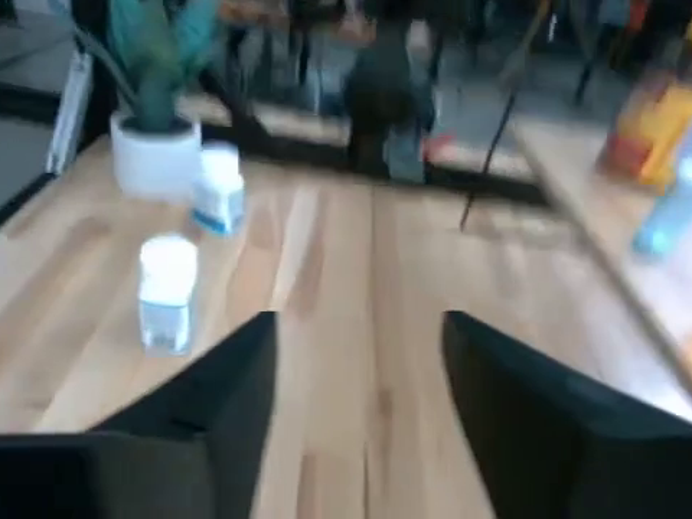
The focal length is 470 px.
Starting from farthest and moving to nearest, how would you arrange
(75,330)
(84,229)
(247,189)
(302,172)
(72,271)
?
(302,172) > (247,189) > (84,229) > (72,271) > (75,330)

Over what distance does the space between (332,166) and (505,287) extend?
285mm

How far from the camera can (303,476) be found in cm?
31.3

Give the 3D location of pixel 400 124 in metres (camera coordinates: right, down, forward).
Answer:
(0.069, -0.175, 0.611)

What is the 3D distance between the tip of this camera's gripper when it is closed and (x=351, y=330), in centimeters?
32.5

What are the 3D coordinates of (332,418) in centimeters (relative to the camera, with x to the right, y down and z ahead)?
(-1.1, 11.9, 35.3)

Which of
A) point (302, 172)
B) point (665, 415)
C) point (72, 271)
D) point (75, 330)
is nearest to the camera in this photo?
point (665, 415)

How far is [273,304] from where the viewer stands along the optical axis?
1.436 feet

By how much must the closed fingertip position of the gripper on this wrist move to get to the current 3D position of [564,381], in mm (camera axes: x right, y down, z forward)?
(28, 1, -37)

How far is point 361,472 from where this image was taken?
0.32 meters

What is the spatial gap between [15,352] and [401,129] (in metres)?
0.49

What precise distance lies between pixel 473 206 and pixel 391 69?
22.5 centimetres

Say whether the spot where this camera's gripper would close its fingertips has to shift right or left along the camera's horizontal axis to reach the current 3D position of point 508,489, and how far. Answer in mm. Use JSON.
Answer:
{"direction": "right", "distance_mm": 21}

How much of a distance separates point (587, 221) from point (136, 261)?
1.306ft

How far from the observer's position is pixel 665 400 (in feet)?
1.43

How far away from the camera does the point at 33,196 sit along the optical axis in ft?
1.64

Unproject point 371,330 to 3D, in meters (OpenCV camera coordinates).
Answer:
(0.023, 0.066, 0.436)

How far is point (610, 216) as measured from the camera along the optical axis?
374mm

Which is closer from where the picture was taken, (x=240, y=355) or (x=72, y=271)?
(x=240, y=355)

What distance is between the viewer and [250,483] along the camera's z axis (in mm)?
81

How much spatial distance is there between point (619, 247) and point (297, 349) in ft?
0.84

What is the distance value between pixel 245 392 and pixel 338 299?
0.39 meters

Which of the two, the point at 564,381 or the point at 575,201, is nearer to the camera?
the point at 564,381

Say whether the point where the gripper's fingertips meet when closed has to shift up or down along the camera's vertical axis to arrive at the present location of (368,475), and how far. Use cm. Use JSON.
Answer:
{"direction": "down", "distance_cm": 13.0}

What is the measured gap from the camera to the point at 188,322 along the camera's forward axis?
1.181 ft

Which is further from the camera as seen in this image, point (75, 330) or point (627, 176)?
point (627, 176)

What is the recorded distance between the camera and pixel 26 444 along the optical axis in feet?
0.11
